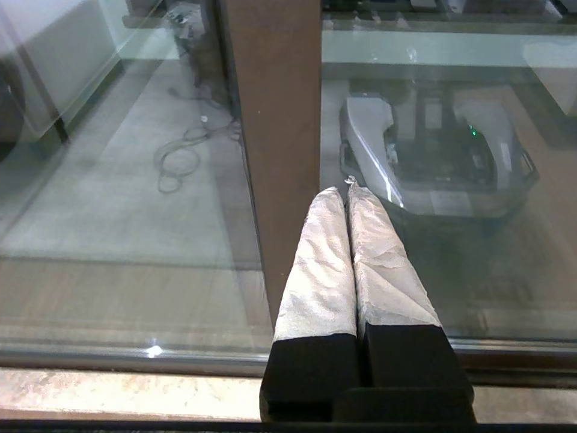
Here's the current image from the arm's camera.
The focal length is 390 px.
distance camera to the spot at pixel x=285, y=241	51 centimeters
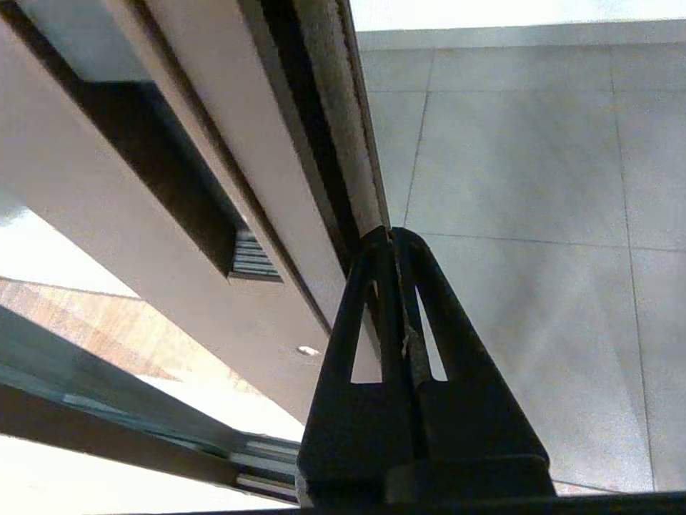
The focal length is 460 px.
distance camera to the spot at pixel x=612, y=247	129 centimeters
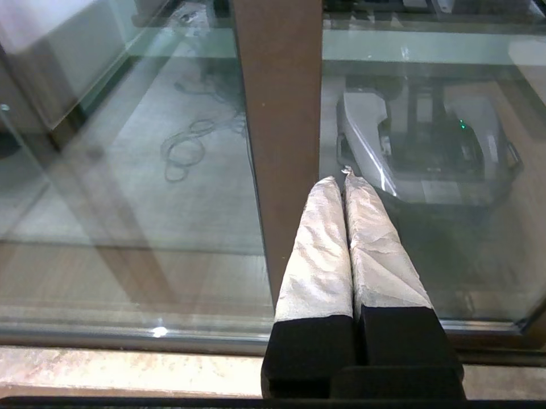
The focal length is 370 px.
distance camera to the spot at pixel x=306, y=78	35 centimeters
